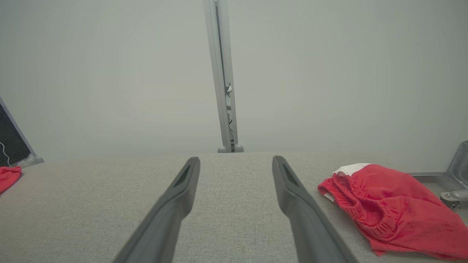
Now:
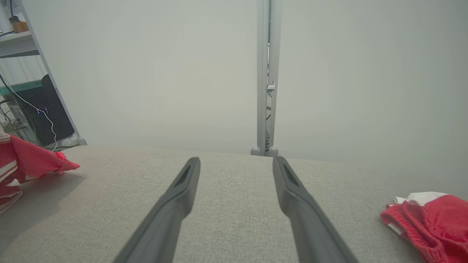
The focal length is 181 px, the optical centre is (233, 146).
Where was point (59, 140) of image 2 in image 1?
[13, 163]
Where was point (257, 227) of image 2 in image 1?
[213, 213]
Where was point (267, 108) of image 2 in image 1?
[228, 108]
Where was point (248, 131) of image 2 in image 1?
[212, 131]
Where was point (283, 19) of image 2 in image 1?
[231, 25]
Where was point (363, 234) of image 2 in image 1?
hidden
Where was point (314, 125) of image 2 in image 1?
[272, 120]
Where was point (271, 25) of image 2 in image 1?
[221, 30]
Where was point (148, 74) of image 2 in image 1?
[104, 83]
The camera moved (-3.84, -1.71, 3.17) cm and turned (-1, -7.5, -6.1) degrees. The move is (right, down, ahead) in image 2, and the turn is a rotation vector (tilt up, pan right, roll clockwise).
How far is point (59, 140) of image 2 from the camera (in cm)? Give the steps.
Same point in image 1: (13, 163)
Lens distortion: too large to triangulate
Depth ≈ 143.9 cm
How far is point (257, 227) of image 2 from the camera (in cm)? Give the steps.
Same point in image 1: (213, 213)
Lens distortion: small
Corrected for the turn = (213, 213) rotated by (1, 7.5, 6.1) degrees = (230, 208)
Parallax in x = 230 - 257 = -27 px
Pixels from centre = 230 - 233 = -3 px
Depth = (focal length · move right - pixels from centre · move ahead) / parallax = (181 · (-3.84) - (-3) · 3.17) / (-27) = (-695.04 - (-9.51)) / (-27) = -685.53 / (-27) = 25.4 cm
